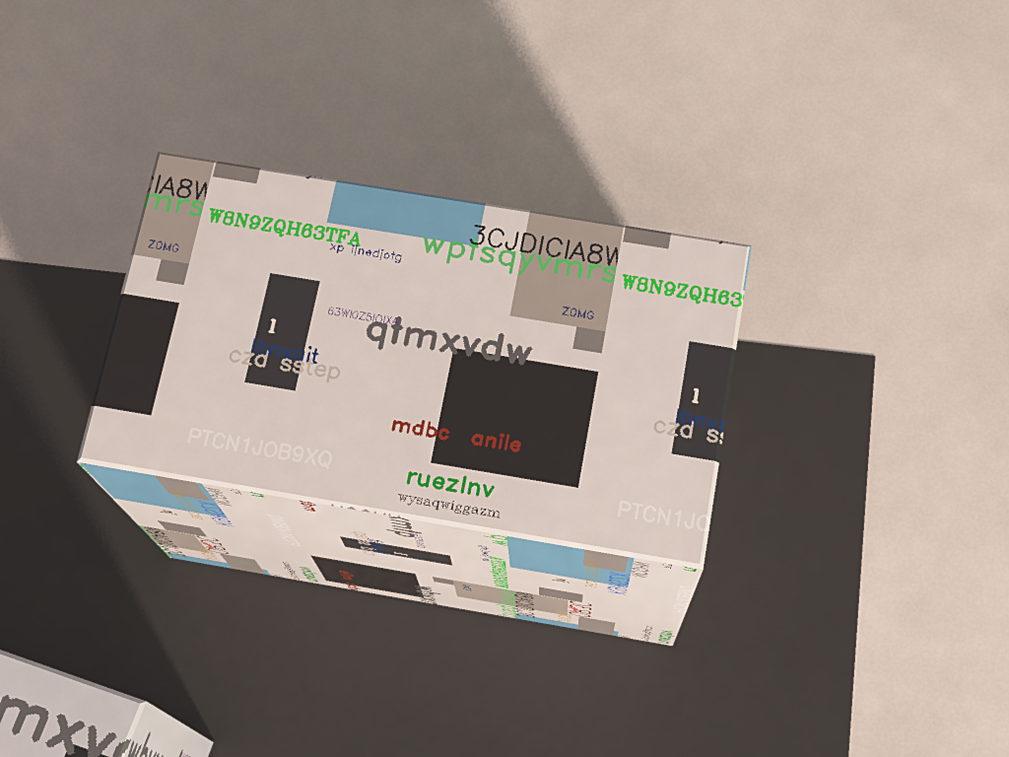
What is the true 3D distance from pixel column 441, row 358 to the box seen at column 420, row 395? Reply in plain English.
9 millimeters

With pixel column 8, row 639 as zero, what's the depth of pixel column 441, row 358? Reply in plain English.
About -76 millimeters.

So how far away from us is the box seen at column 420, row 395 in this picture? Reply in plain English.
It's 344 millimeters away.

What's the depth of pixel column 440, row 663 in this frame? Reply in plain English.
Depth: 418 millimeters.

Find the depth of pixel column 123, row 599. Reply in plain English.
It's roughly 425 millimeters from the lens.

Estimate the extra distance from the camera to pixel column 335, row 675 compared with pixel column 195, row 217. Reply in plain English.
Approximately 61 millimeters.

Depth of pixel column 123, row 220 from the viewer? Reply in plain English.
I'd say 455 millimeters.

